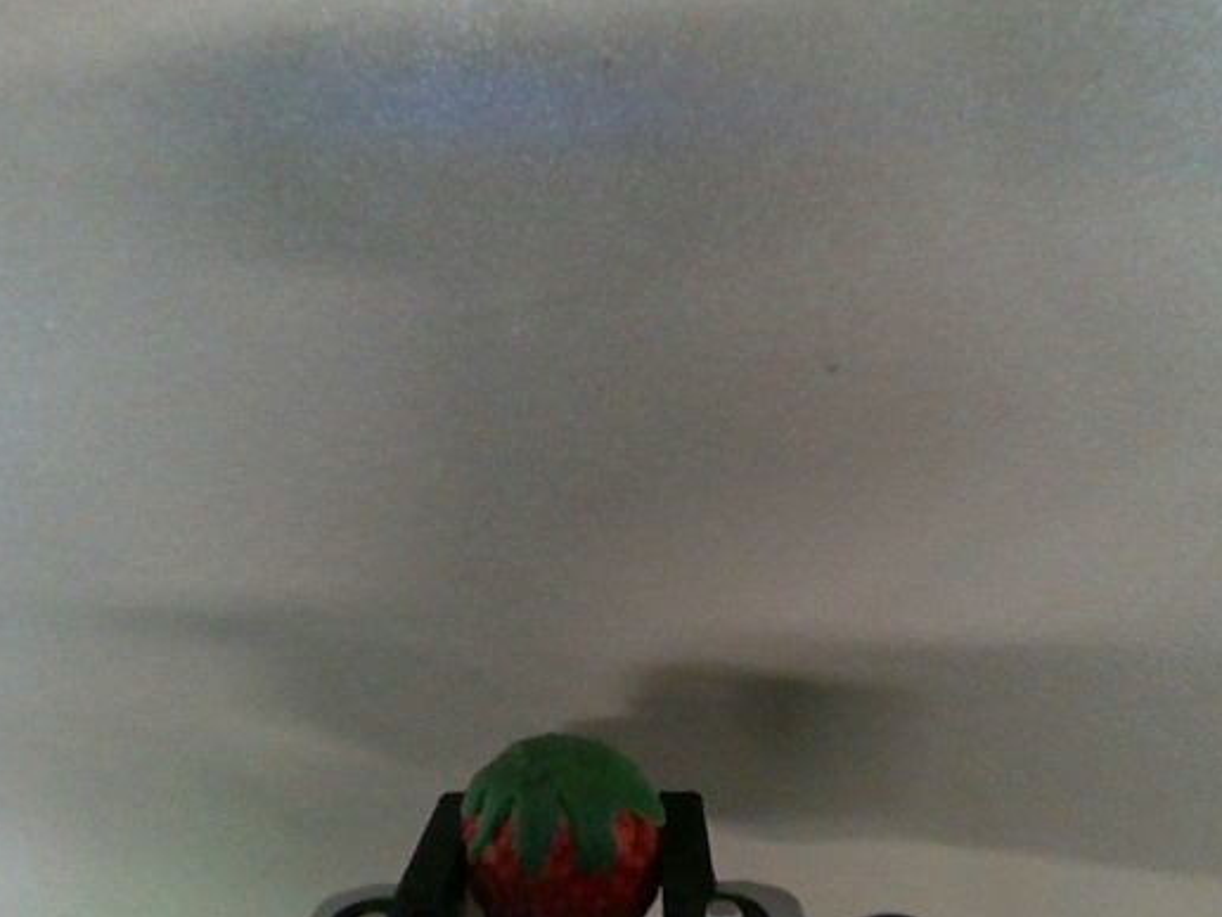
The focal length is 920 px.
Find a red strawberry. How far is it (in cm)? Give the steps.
Position in the image: (562, 875)
Edge pixels: (472, 884), (662, 825)
Span in the image = sqrt((662 - 472)**2 + (884 - 825)**2) = 199 px
Actual span ~ 3.0 cm
Distance = focal length * actual span / span in the image = 920 * 3.0 / 199 = 13.9 cm
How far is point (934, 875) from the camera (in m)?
0.163
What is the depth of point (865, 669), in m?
0.146
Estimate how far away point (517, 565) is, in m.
0.157
